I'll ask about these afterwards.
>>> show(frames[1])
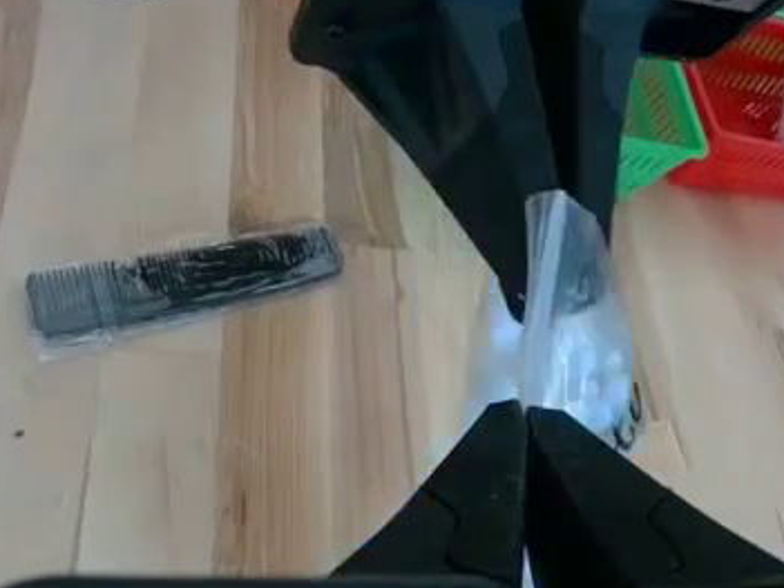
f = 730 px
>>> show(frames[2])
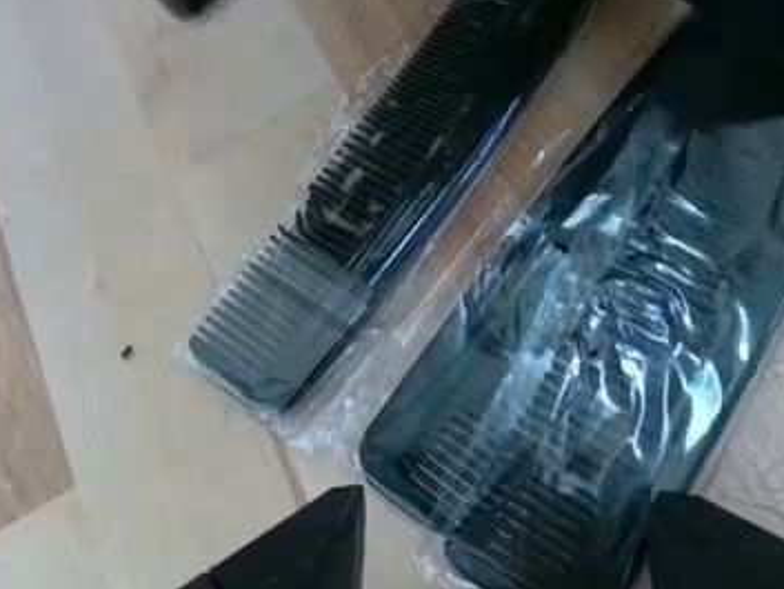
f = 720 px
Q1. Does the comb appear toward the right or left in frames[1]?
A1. left

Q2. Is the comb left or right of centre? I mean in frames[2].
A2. right

